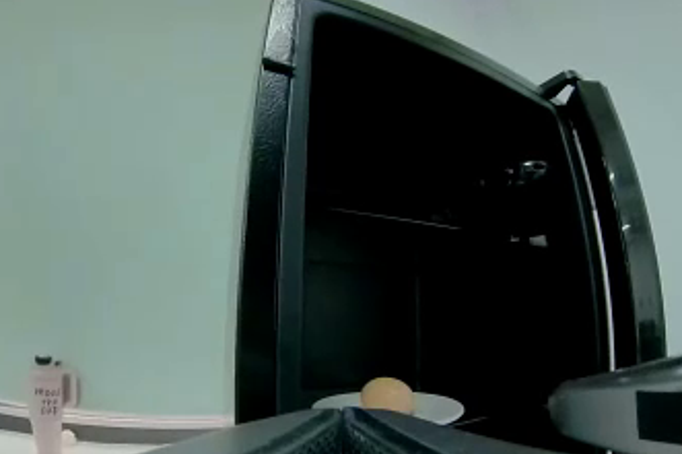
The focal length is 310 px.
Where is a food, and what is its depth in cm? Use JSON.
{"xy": [386, 393], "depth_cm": 29.2}
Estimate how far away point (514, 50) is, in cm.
127.7
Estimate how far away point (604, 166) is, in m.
0.291
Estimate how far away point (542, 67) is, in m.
1.149
